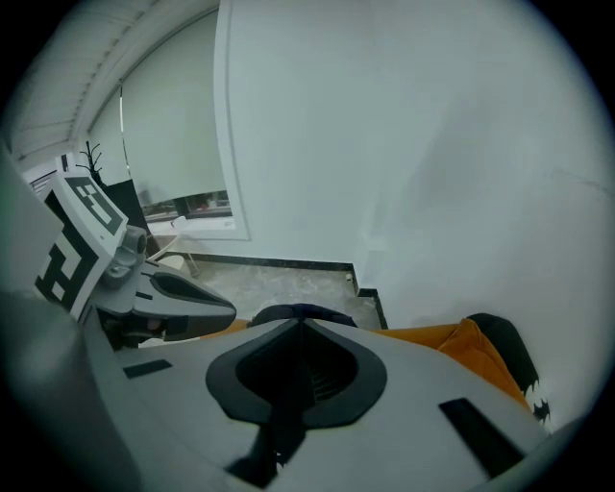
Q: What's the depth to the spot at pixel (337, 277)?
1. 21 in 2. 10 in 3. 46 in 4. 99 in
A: 3
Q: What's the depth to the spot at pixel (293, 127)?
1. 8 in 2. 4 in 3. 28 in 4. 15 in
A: 3
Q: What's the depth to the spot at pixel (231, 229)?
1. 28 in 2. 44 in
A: 2
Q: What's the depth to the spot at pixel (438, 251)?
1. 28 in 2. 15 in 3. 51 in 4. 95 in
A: 2
